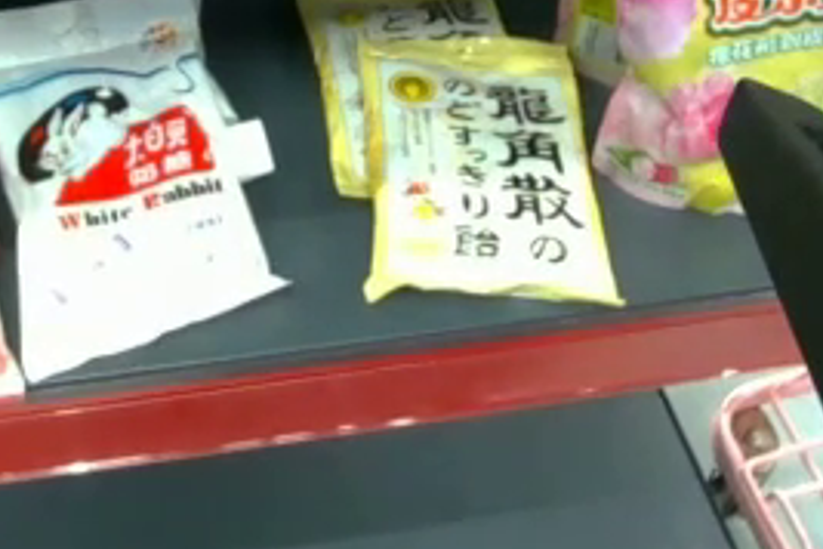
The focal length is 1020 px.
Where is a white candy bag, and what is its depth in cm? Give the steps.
Location: (97, 94)
Edges: (11, 197), (230, 135)
Span in the image = sqrt((230 - 11)**2 + (197 - 135)**2) = 228 px
True span ~ 12.0 cm
Distance from the camera = focal length * true span / span in the image = 1020 * 12.0 / 228 = 53.7 cm
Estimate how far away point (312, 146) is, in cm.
59.5
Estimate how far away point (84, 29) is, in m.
0.587
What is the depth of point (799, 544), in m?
0.826
